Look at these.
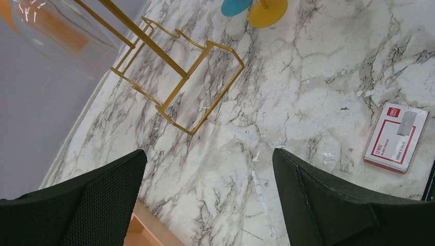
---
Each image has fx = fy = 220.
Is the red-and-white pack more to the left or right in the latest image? Right
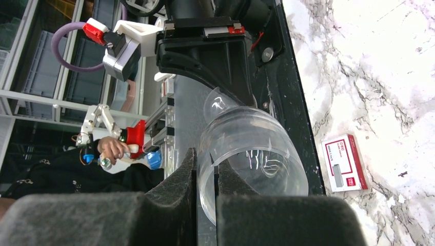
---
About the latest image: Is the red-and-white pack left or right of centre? Right
